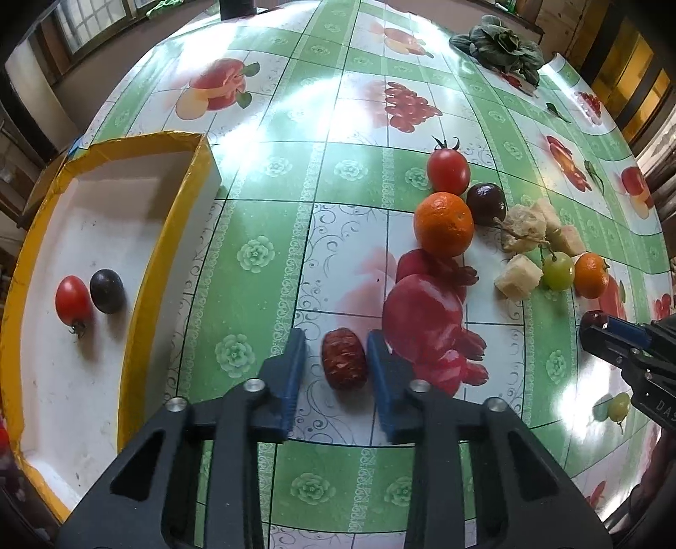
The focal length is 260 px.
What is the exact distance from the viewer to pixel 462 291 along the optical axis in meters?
0.140

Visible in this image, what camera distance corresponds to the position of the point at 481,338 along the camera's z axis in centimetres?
13.0

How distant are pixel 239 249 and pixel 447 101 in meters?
0.248

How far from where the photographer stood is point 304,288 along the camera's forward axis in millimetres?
139

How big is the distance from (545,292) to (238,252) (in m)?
0.208

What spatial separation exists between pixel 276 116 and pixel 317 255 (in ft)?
0.464

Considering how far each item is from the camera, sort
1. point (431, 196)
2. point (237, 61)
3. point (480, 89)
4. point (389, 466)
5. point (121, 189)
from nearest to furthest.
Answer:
point (389, 466)
point (431, 196)
point (121, 189)
point (237, 61)
point (480, 89)

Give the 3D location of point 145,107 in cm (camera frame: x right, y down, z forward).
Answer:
(-19.4, -17.3, 17.2)

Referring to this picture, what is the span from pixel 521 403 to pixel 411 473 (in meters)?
0.079

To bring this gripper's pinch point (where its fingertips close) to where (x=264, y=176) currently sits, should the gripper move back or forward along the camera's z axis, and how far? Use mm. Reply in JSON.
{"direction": "forward", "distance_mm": 37}

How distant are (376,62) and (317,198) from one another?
0.230m

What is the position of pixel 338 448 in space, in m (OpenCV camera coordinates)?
(0.002, 0.086, 0.109)

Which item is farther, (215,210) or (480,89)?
(480,89)

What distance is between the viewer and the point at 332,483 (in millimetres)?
102

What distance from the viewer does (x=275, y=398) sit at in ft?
0.246

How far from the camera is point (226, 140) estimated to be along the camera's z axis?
0.598 ft

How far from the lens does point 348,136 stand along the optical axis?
182 millimetres

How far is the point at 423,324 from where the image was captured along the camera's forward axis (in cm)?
13.3

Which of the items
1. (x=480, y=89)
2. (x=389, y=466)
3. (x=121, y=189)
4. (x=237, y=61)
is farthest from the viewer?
(x=480, y=89)

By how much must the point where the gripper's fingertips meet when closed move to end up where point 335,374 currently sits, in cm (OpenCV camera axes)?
(0.1, 0.8, -2.4)

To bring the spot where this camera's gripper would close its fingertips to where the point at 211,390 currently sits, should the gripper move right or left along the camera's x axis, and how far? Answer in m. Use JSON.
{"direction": "left", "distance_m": 0.065}

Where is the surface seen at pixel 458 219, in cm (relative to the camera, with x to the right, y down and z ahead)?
(6.5, -2.9, 12.3)

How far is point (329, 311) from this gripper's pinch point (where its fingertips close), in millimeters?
17

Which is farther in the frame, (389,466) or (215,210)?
(215,210)

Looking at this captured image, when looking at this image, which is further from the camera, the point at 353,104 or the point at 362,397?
the point at 353,104

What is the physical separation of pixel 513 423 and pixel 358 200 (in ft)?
0.475

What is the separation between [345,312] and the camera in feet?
0.442
